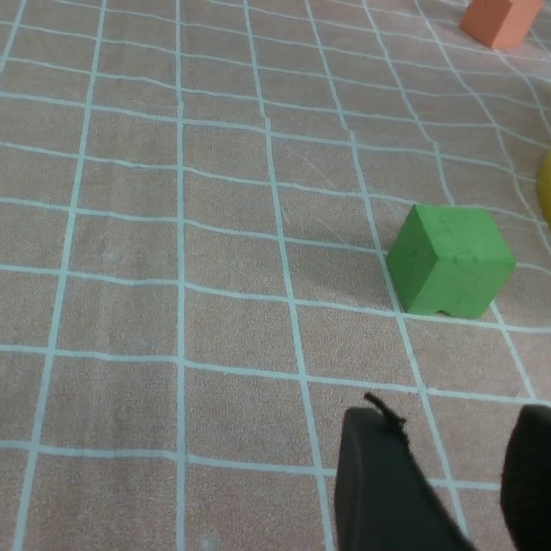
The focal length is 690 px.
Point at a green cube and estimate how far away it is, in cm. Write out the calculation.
Location: (450, 260)
Endpoints: (386, 256), (515, 266)
Size in the image = √((515 − 386)² + (266 − 256)²) = 129 px
Real size ≈ 5.2 cm
Depth = focal length × real size ÷ size in the image = 690 × 5.2 ÷ 129 = 27.8 cm
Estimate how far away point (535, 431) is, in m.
0.11
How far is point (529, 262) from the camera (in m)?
0.33
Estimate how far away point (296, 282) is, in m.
0.29
